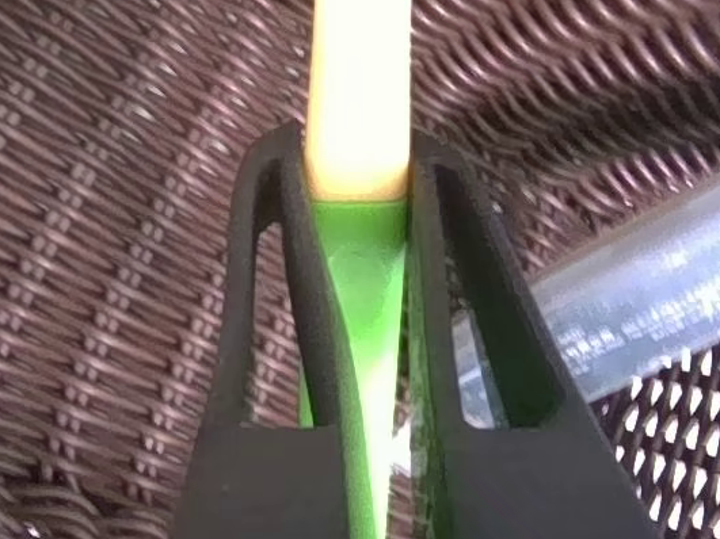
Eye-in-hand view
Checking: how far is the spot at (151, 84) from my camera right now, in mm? The camera is 201 millimeters from the spot at (151, 84).
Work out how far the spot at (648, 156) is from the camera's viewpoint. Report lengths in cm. It's 22.7 centimeters away.
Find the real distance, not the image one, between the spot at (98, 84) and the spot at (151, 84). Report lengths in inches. roughly 0.5 inches
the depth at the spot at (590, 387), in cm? Close to 22.3 centimeters.
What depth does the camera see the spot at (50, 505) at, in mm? Somewhere near 190 millimeters.
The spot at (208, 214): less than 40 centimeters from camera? yes
